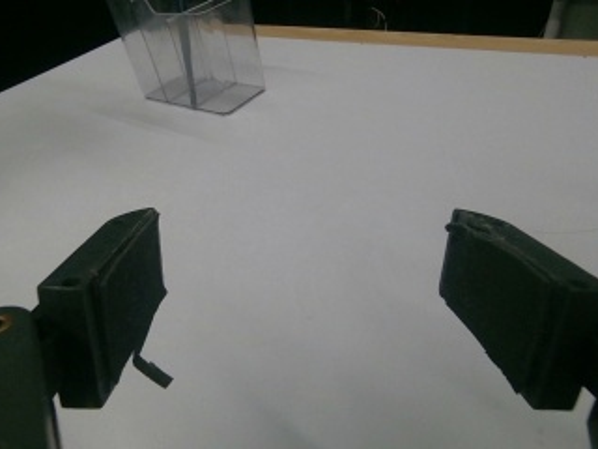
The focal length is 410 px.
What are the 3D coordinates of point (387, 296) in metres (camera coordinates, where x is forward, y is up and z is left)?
(0.190, -0.033, -0.040)

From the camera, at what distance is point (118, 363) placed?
2.91 inches

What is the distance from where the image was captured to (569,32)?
1.42 m

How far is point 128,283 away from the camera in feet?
0.25

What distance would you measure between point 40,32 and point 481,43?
703 mm

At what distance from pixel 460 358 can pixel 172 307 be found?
0.13 meters

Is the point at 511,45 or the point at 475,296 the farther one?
the point at 511,45

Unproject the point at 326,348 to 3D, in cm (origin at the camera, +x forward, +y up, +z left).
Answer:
(17.4, -5.3, -1.1)

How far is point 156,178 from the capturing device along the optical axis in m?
0.29

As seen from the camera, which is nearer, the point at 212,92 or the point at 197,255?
the point at 197,255

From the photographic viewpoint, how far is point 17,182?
31.7cm

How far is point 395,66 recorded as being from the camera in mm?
386

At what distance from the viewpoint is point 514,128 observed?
0.28 meters

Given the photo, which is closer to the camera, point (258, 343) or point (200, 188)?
point (258, 343)

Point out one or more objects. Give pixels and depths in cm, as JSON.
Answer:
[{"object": "organiser", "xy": [195, 57], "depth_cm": 32.8}]

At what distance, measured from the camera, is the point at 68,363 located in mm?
66

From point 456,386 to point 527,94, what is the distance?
0.808 ft

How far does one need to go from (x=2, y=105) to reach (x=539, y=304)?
0.57 metres
